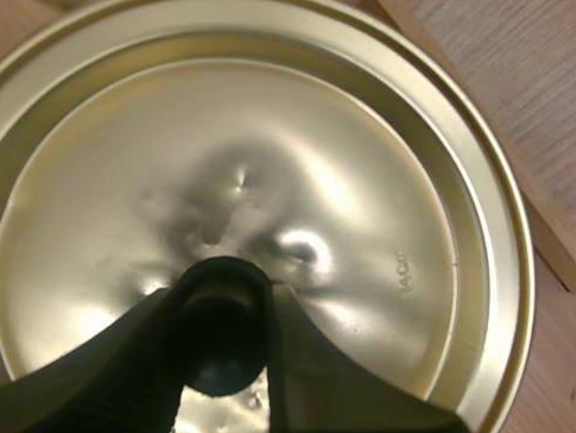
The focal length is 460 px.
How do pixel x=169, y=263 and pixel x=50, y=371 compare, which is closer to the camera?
Pixel x=50, y=371.
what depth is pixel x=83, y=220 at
13.8 cm.
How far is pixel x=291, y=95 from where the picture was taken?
13.4 cm.
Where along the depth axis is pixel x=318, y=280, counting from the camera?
14.5 cm.
